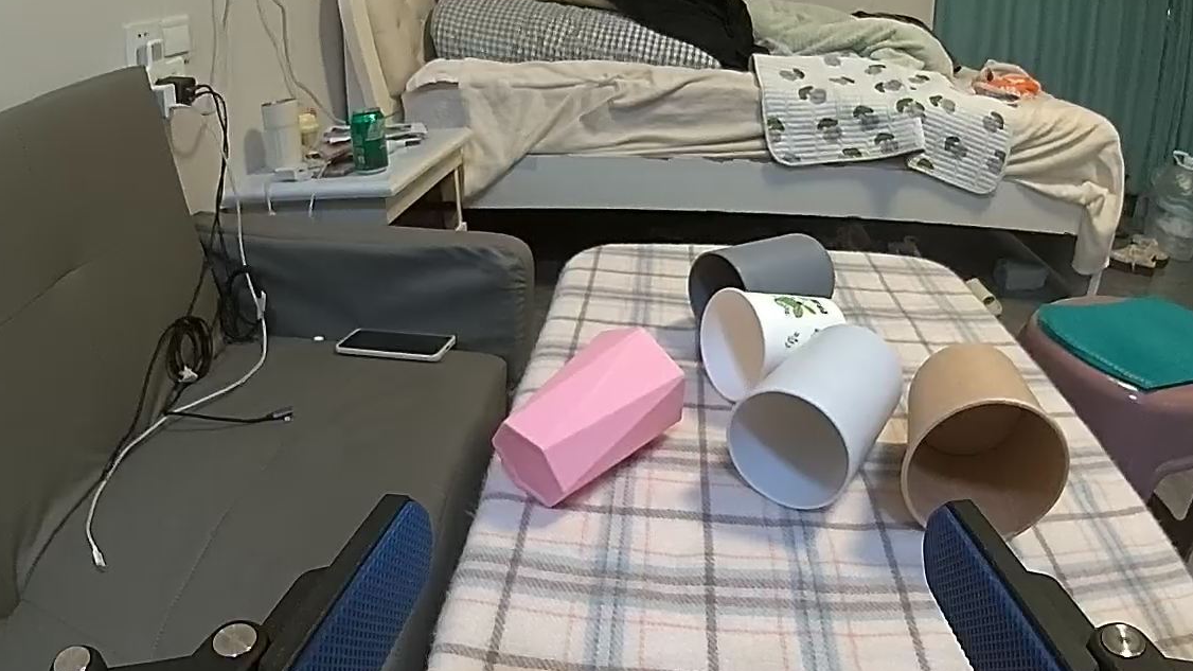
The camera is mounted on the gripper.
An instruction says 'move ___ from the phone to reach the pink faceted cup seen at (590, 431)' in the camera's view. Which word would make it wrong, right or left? left
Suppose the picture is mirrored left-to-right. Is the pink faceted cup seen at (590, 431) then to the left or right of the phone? left
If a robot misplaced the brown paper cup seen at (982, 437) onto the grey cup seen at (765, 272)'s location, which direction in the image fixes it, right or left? right
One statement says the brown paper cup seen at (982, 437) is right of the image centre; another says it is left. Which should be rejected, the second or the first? the second
